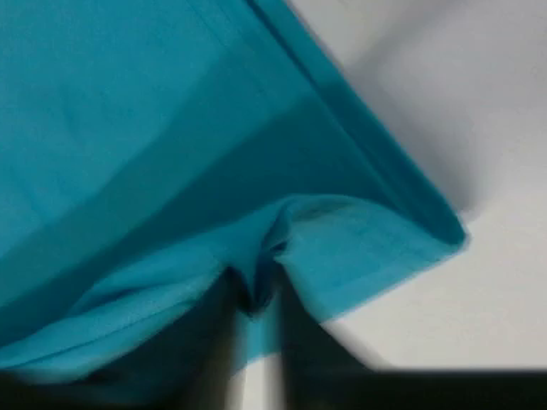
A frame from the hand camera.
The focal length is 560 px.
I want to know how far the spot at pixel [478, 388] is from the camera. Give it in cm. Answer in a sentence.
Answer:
The spot at pixel [478, 388] is at a depth of 3.3 cm.
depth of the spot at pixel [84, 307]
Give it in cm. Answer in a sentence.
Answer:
The z-distance from the camera to the spot at pixel [84, 307] is 25.1 cm.
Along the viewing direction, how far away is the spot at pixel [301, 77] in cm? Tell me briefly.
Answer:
The depth at the spot at pixel [301, 77] is 18.8 cm.
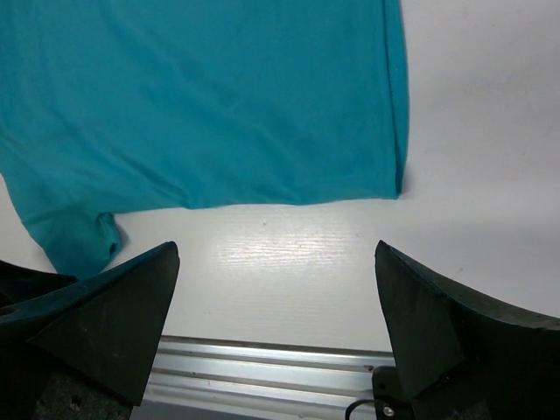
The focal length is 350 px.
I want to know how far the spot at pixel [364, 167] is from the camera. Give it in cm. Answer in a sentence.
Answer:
The spot at pixel [364, 167] is at a depth of 31.5 cm.
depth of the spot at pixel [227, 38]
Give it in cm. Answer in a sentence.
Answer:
The z-distance from the camera to the spot at pixel [227, 38] is 34.7 cm.
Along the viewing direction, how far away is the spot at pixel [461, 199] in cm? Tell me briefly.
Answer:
The depth at the spot at pixel [461, 199] is 29.4 cm.
